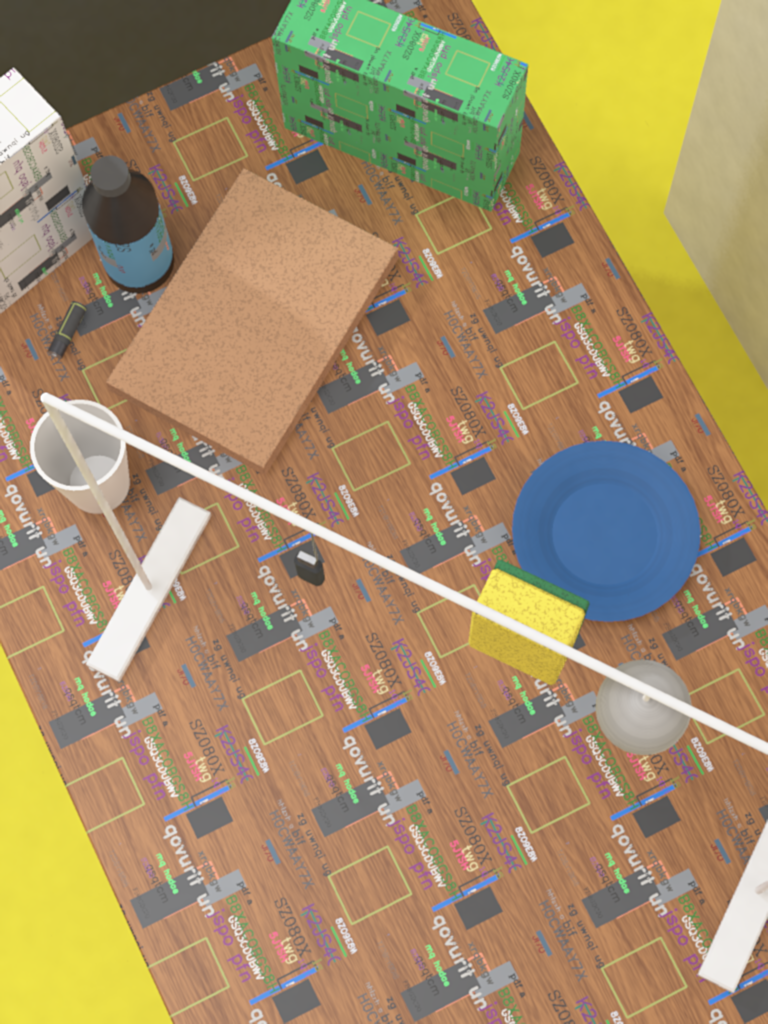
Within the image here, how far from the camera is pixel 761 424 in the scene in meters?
2.660

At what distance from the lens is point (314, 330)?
5.574 feet

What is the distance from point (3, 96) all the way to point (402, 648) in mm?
544

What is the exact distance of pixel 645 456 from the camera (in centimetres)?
167.0

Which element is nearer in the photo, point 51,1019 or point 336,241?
point 336,241

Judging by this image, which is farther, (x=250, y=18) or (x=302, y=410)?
(x=250, y=18)

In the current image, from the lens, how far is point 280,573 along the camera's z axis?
1.664 metres

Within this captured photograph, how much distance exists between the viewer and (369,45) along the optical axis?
1.622 m

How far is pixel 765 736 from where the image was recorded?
161.8 cm

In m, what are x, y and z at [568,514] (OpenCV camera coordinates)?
(0.155, 0.002, 1.669)

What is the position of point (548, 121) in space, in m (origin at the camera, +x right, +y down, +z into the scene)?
(0.230, -0.547, 2.791)

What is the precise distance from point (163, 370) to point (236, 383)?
6.3cm

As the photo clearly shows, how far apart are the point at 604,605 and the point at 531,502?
0.347 feet

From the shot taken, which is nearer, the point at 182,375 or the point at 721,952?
the point at 721,952

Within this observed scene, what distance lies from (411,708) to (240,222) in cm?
44.8

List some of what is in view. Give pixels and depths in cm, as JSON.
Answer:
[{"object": "battery", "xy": [67, 329], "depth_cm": 171.4}, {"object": "USB stick", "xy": [309, 569], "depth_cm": 125.8}]

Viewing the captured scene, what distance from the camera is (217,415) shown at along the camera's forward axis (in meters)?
1.679

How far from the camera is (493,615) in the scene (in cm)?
115.6
